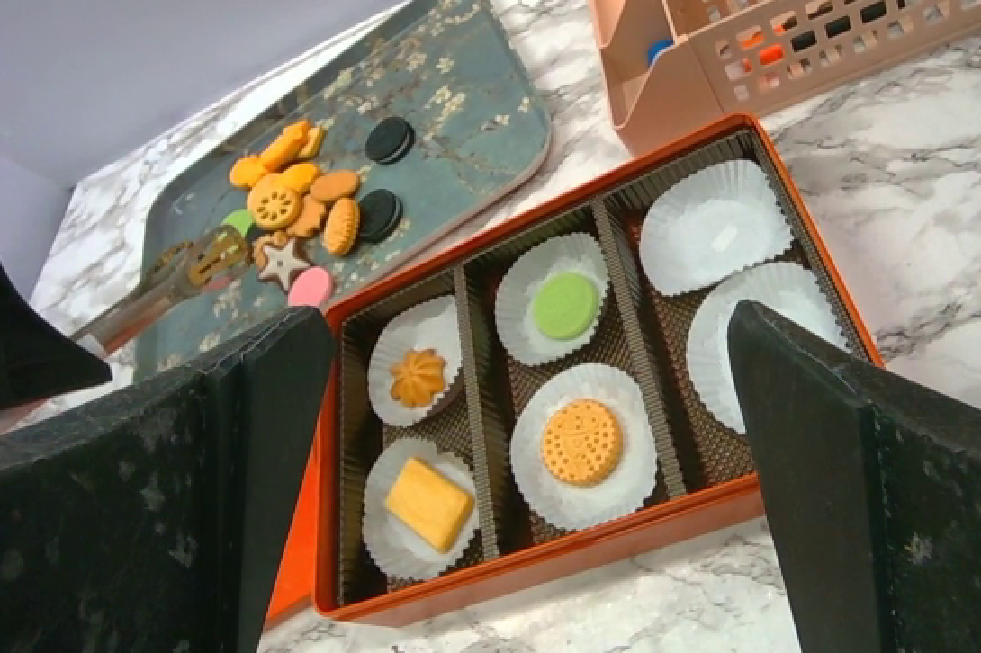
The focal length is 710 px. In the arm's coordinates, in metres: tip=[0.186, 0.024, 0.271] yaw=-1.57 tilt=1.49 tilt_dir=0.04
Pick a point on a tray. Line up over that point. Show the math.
Tray: at (346, 596)
Spot straight below the gripper: (795, 542)
Offset right in the picture ≈ -0.239 m
Offset up in the picture ≈ -0.011 m
Picture right, in the arm's axes = (cos(yaw), sin(yaw)) = (cos(-1.57), sin(-1.57)) = (0.001, -1.000)
Picture up, in the arm's axes = (-sin(yaw), cos(yaw)) = (1.000, 0.001)
Move = offset right × picture right + offset up × picture up = -0.239 × (0.001, -1.000) + (-0.011) × (1.000, 0.001) = (-0.011, 0.239) m
Goal = tip + move = (0.186, 0.024) + (-0.011, 0.239) = (0.175, 0.263) m
Distance to move = √((-0.011)² + 0.239²) = 0.239 m
Lined up to begin with (within 0.02 m)? 0.239 ≥ 0.02, so no
